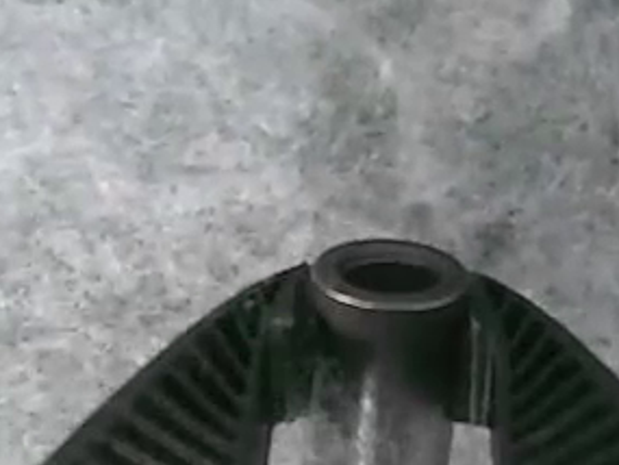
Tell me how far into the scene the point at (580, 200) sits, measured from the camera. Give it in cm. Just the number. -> 13.2
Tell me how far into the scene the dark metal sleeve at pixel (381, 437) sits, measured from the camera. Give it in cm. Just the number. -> 11.8
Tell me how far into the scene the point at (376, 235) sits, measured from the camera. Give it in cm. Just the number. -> 13.9
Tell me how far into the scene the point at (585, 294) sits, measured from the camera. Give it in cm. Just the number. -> 13.8
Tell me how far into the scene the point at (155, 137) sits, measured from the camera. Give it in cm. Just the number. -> 13.8
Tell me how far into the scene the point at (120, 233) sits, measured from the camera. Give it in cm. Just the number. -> 14.5
